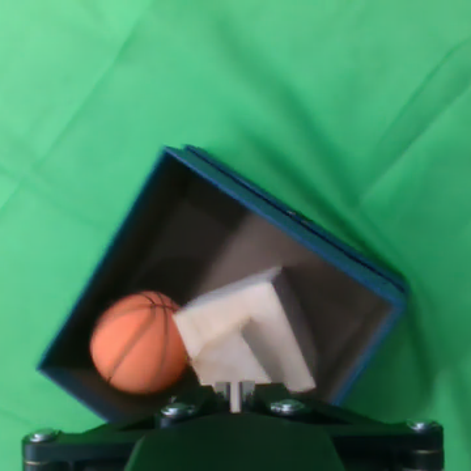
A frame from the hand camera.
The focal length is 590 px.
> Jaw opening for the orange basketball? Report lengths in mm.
51 millimetres
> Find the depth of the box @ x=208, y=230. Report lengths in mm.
377 millimetres
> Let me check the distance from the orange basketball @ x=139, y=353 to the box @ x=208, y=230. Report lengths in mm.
91 millimetres
